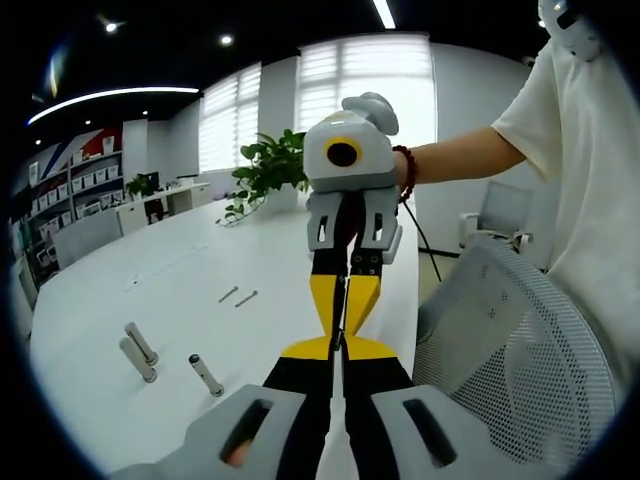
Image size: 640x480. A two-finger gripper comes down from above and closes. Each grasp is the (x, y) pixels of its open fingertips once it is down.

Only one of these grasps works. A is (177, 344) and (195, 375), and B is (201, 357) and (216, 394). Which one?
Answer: B

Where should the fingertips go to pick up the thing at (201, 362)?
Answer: [[182, 382], [229, 366]]

